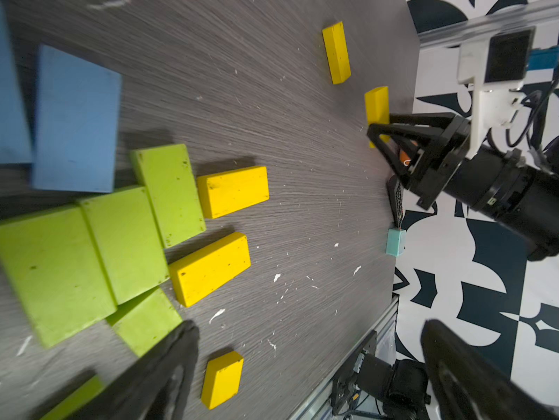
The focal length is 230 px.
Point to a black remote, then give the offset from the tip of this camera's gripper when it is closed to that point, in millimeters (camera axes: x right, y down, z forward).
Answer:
(396, 198), offset (272, -73, 441)

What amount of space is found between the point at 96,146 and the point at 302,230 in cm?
21.7

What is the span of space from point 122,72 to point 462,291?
31.66 inches

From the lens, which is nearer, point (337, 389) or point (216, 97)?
point (216, 97)

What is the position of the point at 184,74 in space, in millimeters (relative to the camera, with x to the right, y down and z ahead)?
(-66, -90, 172)

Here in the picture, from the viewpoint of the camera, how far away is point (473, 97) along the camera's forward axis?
0.174 meters

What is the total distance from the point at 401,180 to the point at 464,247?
52.8 cm

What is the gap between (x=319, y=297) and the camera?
0.351 metres

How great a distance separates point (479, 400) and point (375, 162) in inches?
17.56

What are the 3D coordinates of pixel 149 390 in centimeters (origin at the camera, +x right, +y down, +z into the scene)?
(-3.8, 5.0, 7.6)

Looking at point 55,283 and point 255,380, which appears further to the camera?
point 255,380

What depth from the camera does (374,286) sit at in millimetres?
540

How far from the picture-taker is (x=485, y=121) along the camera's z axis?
0.182m

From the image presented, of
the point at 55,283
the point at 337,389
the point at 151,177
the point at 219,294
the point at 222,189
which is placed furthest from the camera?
the point at 337,389

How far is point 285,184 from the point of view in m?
0.264

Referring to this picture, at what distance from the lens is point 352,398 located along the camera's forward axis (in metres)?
0.455

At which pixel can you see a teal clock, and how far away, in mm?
[396, 243], 562 mm

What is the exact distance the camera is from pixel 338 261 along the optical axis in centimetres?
38.7

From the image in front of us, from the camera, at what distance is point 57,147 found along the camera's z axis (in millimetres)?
122
